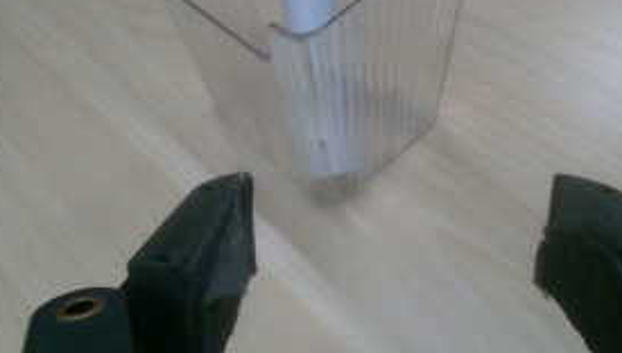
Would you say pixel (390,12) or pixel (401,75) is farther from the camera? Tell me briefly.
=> Probably pixel (401,75).
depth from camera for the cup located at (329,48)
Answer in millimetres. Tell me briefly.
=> Roughly 152mm.
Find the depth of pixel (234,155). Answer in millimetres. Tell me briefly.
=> Looks like 259mm.
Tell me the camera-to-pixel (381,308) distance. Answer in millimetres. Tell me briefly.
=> About 205mm from the camera.
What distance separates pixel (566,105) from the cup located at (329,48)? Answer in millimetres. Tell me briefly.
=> 165mm
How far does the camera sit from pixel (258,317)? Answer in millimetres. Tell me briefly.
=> 209mm, roughly.
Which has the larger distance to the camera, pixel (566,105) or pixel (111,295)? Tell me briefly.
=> Pixel (566,105) is farther.
